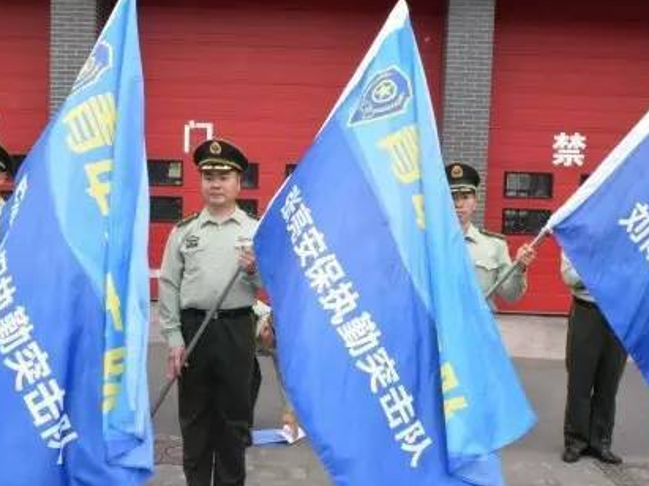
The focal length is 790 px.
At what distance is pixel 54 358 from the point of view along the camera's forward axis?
9.03 ft

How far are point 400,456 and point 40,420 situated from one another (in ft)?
4.09

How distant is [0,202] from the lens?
13.9 ft

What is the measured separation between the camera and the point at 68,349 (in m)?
2.76

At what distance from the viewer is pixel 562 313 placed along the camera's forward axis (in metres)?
9.08

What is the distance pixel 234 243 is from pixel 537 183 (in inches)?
235

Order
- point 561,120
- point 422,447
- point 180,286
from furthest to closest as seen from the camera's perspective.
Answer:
point 561,120
point 180,286
point 422,447

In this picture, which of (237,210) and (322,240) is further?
(237,210)

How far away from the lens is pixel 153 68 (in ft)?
29.3

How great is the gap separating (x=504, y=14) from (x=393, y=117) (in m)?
6.56

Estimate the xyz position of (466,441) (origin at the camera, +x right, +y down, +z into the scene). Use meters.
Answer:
(0.46, 0.65, 2.55)

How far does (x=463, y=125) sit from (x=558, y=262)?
1977mm

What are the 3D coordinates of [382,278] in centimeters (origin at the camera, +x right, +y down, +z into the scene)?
(20, 12, 269)

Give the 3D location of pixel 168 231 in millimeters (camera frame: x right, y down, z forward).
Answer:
(-1796, -136, 9053)

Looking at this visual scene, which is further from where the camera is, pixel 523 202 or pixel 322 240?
pixel 523 202

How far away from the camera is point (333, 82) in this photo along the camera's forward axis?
8.91 meters

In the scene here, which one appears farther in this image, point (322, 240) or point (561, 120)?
point (561, 120)

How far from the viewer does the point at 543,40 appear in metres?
8.82

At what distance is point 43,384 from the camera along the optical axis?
2749mm

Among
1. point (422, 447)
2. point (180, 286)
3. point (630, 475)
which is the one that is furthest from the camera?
point (630, 475)

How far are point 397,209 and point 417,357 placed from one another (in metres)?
0.52

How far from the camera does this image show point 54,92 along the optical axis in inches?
340

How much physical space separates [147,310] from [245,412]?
3.47 ft
